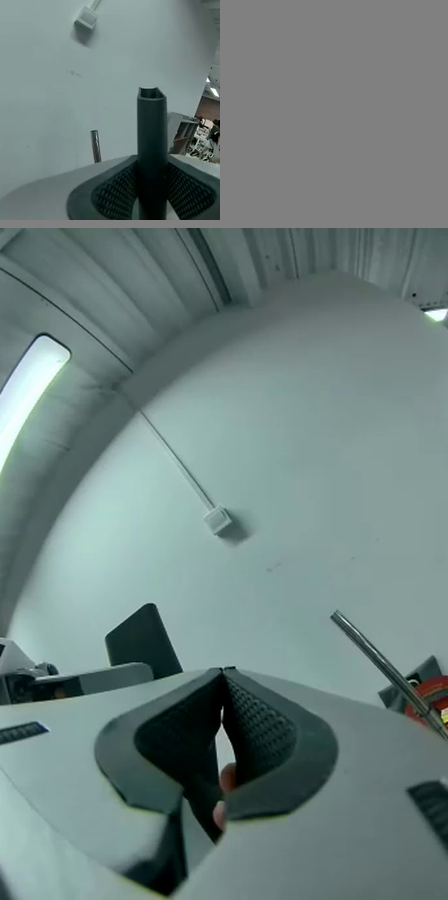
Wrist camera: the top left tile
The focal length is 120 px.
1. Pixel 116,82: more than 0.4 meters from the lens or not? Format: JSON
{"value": true}
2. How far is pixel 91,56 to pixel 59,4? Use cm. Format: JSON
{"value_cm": 29.7}
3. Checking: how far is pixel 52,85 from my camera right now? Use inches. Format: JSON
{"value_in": 23.9}
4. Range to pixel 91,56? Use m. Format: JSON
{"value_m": 0.646}
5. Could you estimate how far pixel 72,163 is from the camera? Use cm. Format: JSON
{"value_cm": 81.5}
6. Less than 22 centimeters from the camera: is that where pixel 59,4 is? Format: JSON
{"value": false}
